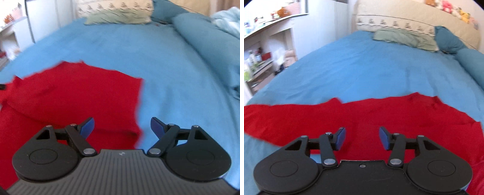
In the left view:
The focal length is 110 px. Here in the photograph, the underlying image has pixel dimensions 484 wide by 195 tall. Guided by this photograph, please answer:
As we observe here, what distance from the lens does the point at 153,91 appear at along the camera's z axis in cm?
24.6

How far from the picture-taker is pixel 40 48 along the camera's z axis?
1.608 ft

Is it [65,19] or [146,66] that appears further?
[65,19]

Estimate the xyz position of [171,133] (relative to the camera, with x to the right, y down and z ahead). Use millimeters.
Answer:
(38, 30, 77)

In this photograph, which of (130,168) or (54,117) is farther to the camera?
(54,117)

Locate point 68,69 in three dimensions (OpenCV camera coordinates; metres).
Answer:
(-0.156, -0.073, 0.298)

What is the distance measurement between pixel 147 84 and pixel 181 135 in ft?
0.635

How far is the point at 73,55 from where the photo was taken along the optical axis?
0.388 meters

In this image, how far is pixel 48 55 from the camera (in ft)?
1.338

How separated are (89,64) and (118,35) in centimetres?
37.4

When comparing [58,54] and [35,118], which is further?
[58,54]

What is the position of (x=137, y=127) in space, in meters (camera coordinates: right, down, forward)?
(0.025, 0.054, 0.179)

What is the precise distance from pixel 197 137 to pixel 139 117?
12.7 centimetres

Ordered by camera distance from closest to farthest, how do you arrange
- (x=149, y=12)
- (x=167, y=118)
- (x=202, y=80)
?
1. (x=167, y=118)
2. (x=202, y=80)
3. (x=149, y=12)

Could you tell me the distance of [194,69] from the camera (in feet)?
1.036

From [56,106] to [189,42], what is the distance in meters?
0.696

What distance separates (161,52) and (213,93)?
0.856 feet

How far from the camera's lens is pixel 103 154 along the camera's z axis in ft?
0.183

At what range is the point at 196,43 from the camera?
1.407 ft

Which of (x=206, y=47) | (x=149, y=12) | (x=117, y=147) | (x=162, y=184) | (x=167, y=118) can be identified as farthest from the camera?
(x=149, y=12)

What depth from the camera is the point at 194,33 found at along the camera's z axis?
0.438m

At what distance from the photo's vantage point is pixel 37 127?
16.5 centimetres

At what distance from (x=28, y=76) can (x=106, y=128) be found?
33.7 centimetres
